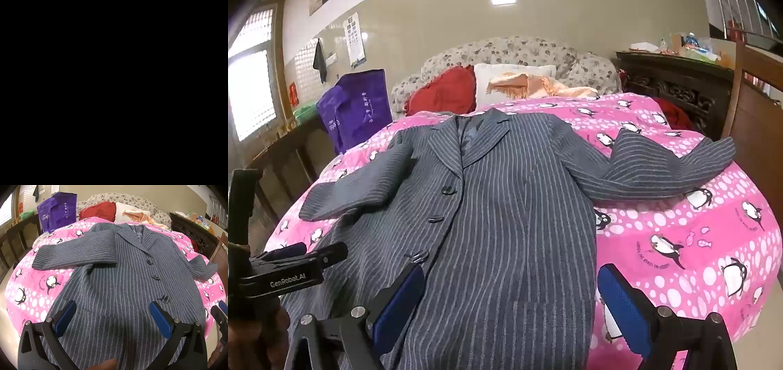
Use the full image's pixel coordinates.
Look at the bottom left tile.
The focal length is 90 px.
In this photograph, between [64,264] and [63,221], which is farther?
[63,221]

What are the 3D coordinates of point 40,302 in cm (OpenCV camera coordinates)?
(-17.2, 5.9, 14.7)

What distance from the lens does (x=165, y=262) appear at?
0.278m

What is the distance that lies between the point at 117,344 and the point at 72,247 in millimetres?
291

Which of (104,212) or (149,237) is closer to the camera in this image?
(149,237)

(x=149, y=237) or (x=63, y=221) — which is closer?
(x=149, y=237)

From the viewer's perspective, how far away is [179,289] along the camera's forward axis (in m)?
0.203

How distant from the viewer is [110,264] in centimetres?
24.1

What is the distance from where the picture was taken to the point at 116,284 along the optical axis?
20.0 cm

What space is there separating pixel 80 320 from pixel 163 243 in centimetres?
42.6

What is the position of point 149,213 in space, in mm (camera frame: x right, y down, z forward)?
(422, -756, 759)

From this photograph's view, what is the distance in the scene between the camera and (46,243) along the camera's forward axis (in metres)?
0.297

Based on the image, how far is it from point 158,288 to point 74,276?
0.675 ft

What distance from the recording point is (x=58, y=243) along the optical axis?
29.0 cm

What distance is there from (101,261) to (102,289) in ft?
0.229

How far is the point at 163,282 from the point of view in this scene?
207 mm

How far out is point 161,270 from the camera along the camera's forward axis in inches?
9.70

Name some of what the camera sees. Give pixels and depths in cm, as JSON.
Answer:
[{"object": "striped coat", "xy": [128, 273], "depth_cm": 22.0}]
